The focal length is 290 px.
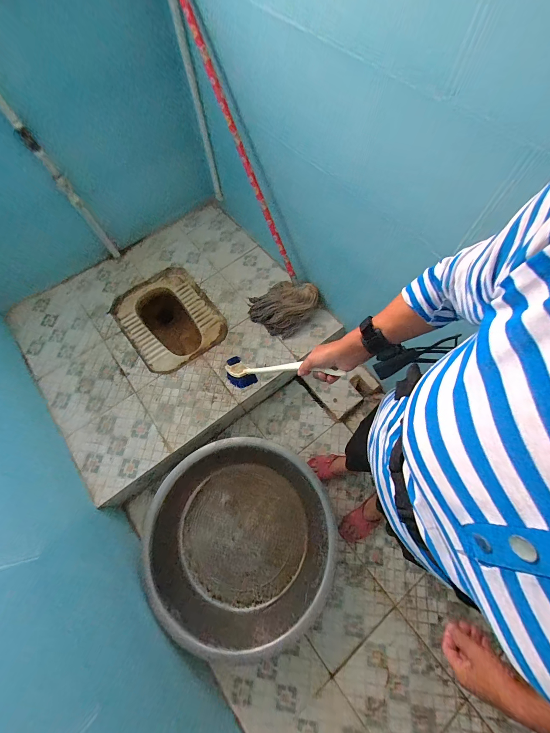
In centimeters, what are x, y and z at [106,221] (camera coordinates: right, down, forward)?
(-87.0, -75.1, 151.5)

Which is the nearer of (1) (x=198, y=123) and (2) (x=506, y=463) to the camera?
(2) (x=506, y=463)

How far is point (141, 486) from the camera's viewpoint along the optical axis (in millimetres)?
1129

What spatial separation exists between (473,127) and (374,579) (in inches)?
51.82

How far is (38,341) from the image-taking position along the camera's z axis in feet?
4.093

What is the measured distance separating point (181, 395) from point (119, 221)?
1055 millimetres

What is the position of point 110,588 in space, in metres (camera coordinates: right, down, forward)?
(-0.475, 0.641, 0.844)

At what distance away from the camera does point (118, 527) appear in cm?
102.3

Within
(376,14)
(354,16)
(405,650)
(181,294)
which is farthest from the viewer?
(181,294)

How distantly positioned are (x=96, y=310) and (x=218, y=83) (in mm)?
981

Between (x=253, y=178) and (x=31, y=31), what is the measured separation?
0.958 metres

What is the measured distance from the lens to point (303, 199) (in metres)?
1.034

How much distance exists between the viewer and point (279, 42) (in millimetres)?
711

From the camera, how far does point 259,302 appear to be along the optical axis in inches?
50.09

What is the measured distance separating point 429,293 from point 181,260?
134.8 cm

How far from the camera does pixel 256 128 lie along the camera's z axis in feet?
3.098

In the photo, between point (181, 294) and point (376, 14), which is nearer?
point (376, 14)

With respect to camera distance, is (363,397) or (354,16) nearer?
(354,16)

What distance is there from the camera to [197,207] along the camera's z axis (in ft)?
4.891

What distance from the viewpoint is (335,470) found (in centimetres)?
114.1

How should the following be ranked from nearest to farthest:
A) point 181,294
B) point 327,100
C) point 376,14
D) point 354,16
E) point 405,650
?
point 376,14, point 354,16, point 327,100, point 405,650, point 181,294

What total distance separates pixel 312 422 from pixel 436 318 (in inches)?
36.22

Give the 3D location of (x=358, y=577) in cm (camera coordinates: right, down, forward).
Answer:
(30.0, 75.4, 104.5)
